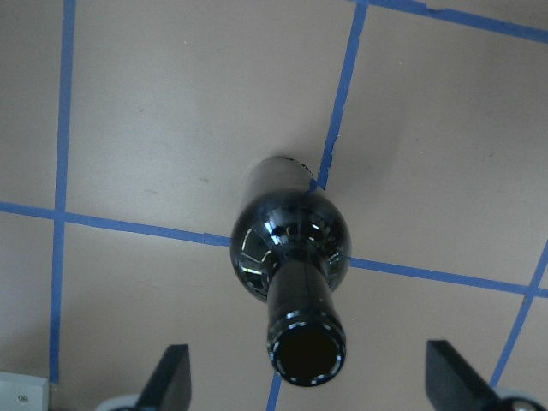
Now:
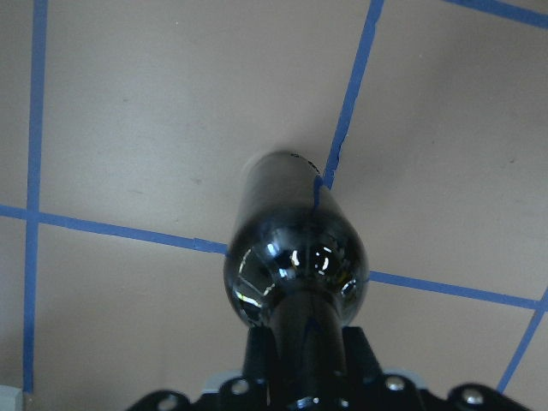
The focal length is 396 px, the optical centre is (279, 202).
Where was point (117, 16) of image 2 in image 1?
[134, 38]
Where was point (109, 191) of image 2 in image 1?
[127, 192]
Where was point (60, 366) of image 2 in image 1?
[83, 357]
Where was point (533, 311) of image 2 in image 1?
[522, 296]
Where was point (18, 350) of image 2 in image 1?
[45, 342]
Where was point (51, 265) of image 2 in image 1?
[76, 260]
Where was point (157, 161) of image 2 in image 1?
[169, 164]
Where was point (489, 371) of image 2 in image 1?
[484, 356]
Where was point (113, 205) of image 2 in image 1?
[131, 204]
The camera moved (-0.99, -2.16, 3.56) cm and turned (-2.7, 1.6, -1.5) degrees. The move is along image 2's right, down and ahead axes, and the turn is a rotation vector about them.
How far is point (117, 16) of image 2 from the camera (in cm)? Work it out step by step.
Same point in image 1: (134, 38)
Lens distortion: small
Without the rotation = (134, 38) rotated by (2.7, -1.6, 1.5) degrees = (123, 10)
Parallax in x = 123 - 117 = 6 px, too small to triangulate
Depth ≈ 29.2 cm
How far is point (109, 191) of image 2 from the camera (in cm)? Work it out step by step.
Same point in image 1: (127, 192)
Lens distortion: small
Without the rotation = (127, 192) rotated by (2.7, -1.6, 1.5) degrees = (114, 169)
Parallax in y = 169 - 191 = -22 px
Pixels from centre = 169 - 202 = -33 px
Depth = (focal length * move down - pixels from centre * move ahead) / parallax = (396 * (-2.16) - (-33) * 3.56) / (-22) = (-855.36 - (-117.48)) / (-22) = -737.88 / (-22) = 33.5 cm
